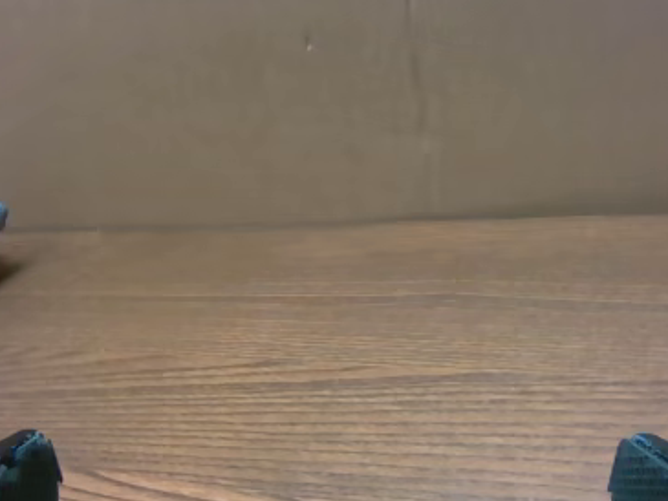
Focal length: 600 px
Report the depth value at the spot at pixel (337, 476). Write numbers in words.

thirteen inches

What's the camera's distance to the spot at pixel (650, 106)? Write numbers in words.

twenty-one inches

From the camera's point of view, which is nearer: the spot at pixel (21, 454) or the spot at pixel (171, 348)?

the spot at pixel (21, 454)

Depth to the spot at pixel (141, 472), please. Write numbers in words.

fourteen inches

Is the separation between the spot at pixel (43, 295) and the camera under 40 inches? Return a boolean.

true

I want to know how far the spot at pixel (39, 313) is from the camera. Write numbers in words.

twenty-three inches

